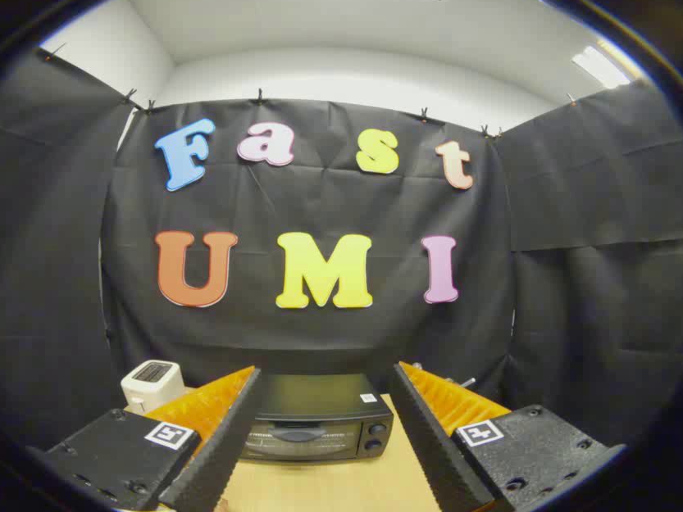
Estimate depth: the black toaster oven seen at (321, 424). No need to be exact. The distance between the lens and the black toaster oven seen at (321, 424) is 400 millimeters.
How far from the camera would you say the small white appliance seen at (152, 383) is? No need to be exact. The small white appliance seen at (152, 383) lies at roughly 473 millimeters from the camera.
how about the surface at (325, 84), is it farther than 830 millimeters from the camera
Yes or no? Yes
